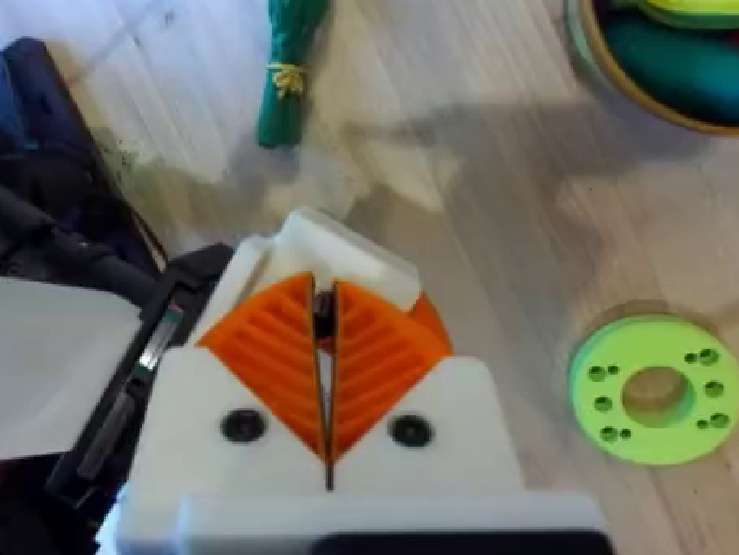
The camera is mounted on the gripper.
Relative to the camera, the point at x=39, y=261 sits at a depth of 20.8cm.
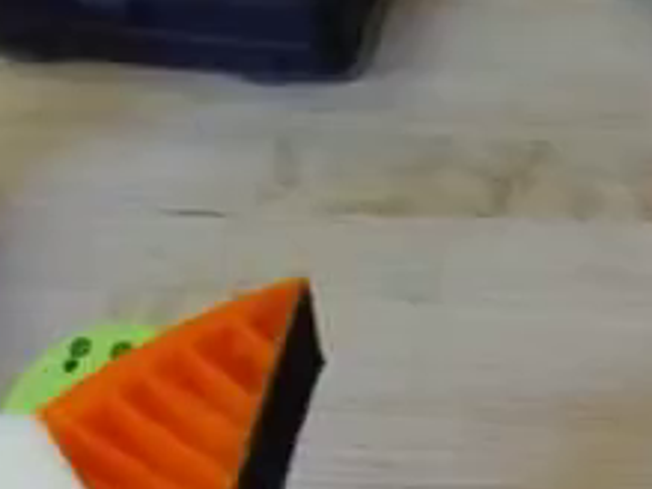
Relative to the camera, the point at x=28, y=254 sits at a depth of 56.6cm.
